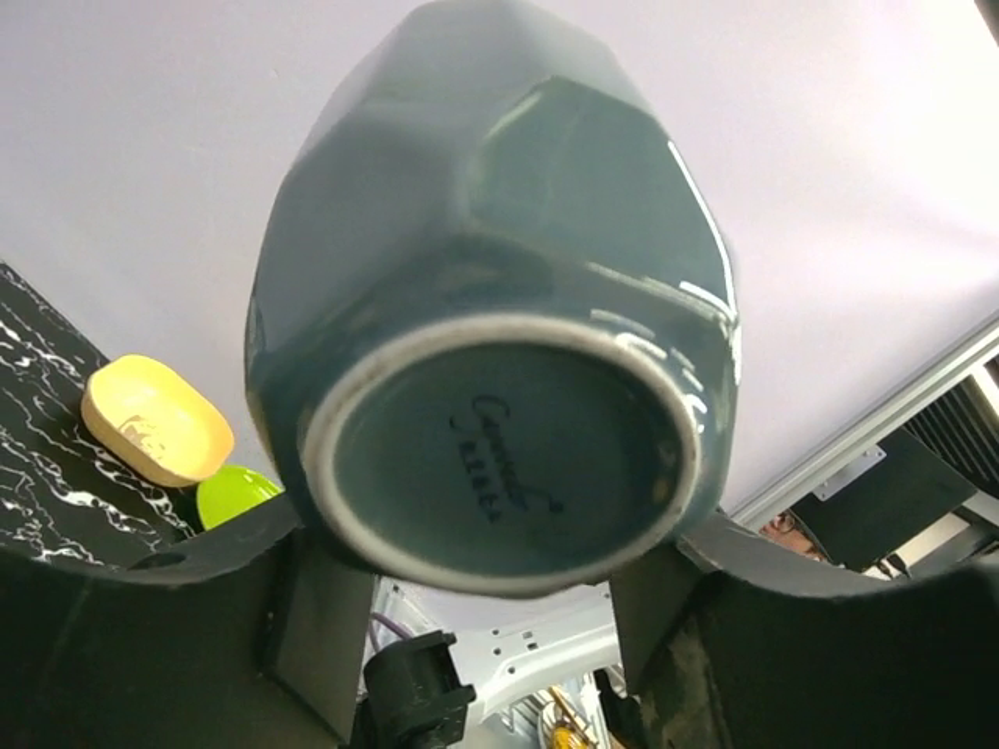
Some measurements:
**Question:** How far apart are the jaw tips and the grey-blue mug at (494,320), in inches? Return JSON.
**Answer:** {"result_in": 3.3}

